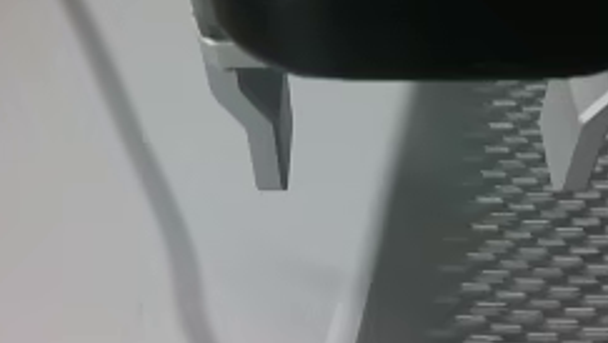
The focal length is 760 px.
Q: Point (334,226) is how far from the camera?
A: 449 millimetres
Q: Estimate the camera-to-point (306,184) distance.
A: 465 millimetres
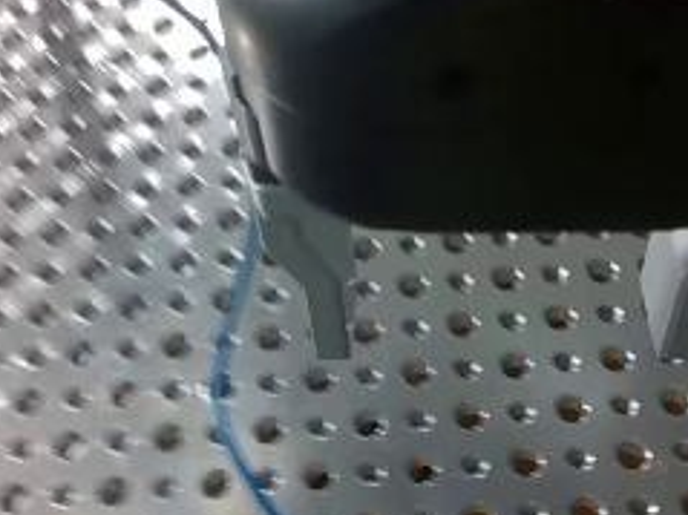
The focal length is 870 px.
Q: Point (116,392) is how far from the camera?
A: 261 millimetres
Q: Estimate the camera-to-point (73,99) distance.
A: 322 millimetres
